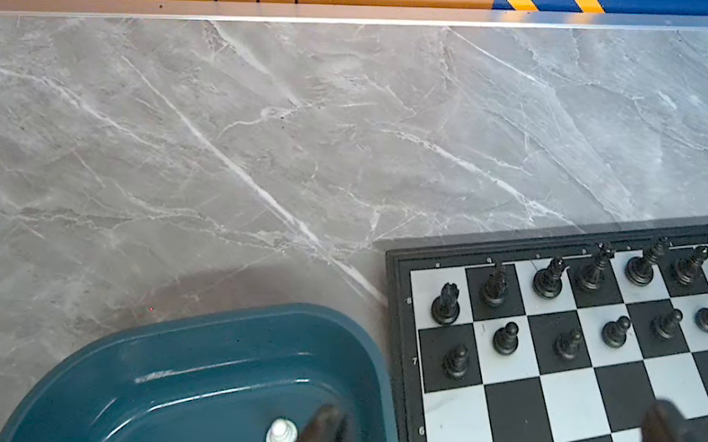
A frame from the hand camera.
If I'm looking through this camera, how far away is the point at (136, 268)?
The point at (136, 268) appears at a camera distance of 41.0 cm.
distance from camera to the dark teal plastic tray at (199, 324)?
The range from the camera to the dark teal plastic tray at (199, 324) is 32.2 cm.
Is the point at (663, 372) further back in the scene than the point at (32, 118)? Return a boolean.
False
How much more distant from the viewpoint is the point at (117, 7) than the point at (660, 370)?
The offset in depth of the point at (117, 7) relative to the point at (660, 370) is 18.0 cm.
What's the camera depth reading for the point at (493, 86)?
The point at (493, 86) is at a depth of 48.9 cm.
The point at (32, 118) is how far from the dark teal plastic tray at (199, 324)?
The distance of the dark teal plastic tray at (199, 324) from the point at (32, 118) is about 24.0 cm.
